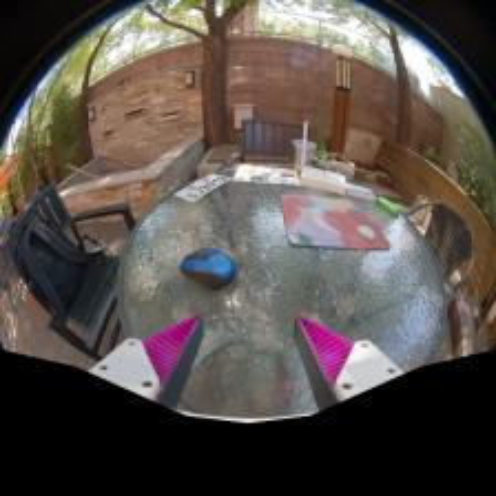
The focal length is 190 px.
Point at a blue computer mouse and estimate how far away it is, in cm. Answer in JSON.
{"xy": [209, 269], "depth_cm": 28.2}
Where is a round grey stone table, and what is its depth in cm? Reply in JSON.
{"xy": [266, 300], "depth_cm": 27.4}
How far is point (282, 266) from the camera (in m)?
0.323
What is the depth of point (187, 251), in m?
0.348
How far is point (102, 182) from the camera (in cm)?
146.8
